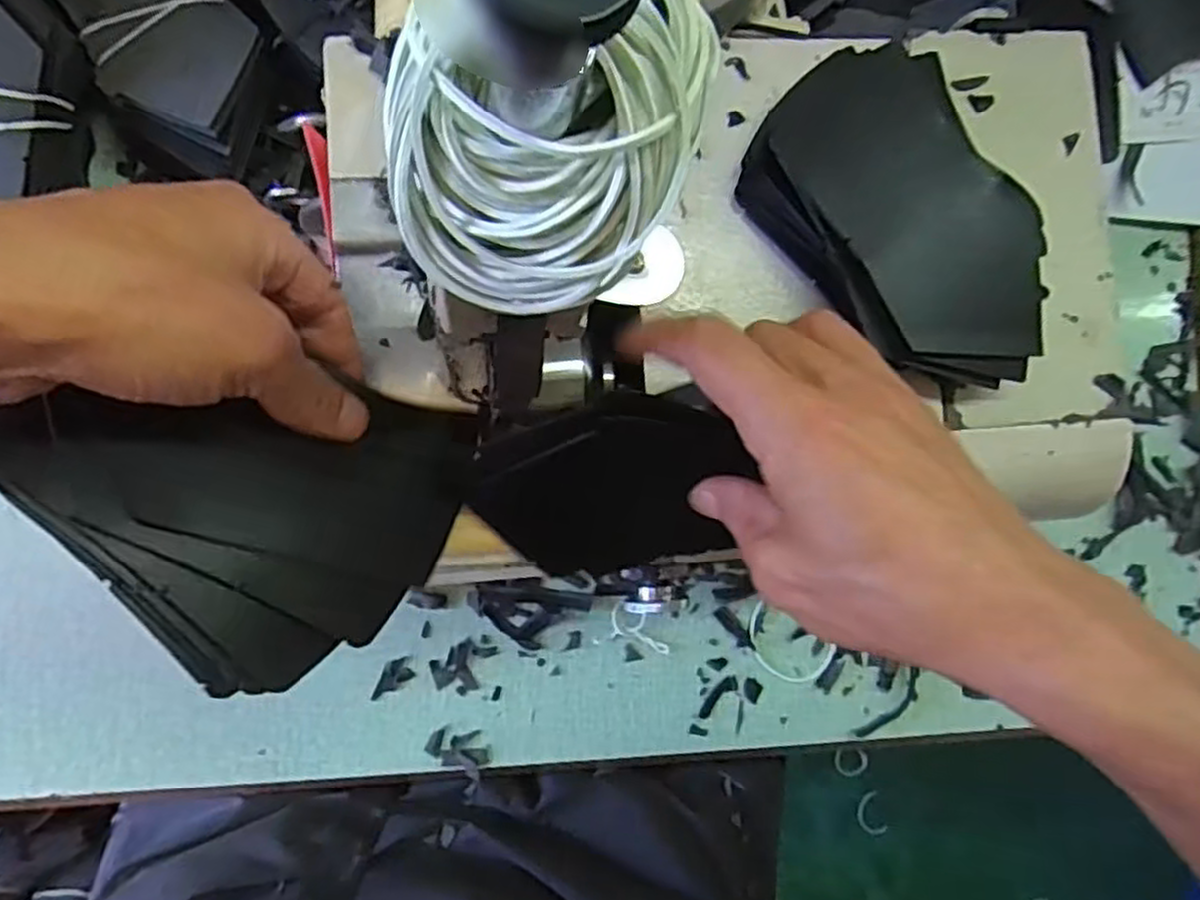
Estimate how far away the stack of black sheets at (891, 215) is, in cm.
32.3
